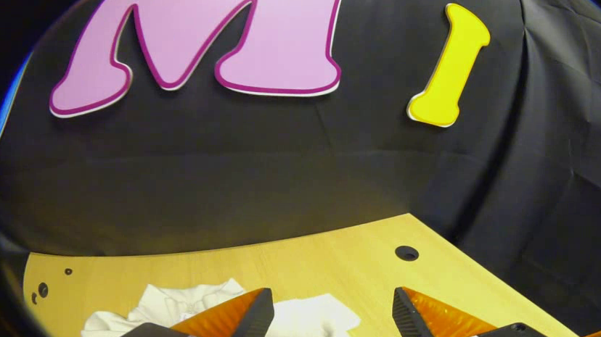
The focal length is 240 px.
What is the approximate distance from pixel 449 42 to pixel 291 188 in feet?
1.24

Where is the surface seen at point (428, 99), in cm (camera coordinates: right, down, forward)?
(20.4, -13.5, 32.6)

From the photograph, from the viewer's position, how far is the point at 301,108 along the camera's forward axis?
277mm

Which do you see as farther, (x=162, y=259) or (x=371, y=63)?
(x=162, y=259)

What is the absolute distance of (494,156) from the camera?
508 mm

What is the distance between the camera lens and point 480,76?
33.8 centimetres

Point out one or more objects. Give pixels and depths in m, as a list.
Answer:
- wooden table [336,266]: 0.384 m

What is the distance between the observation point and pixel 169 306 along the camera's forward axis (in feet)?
0.84

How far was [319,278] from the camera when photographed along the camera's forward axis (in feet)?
1.16

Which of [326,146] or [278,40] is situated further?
[326,146]

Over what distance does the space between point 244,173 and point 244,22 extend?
212mm

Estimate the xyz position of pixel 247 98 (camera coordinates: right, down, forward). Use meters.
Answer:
(-0.062, -0.090, 0.247)

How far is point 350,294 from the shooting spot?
319 millimetres

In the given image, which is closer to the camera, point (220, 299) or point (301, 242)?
point (220, 299)

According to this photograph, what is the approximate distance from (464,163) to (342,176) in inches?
14.98

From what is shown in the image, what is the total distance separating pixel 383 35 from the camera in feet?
0.79

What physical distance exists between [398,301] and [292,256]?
32.8 centimetres

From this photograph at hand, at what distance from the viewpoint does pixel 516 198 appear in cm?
45.8
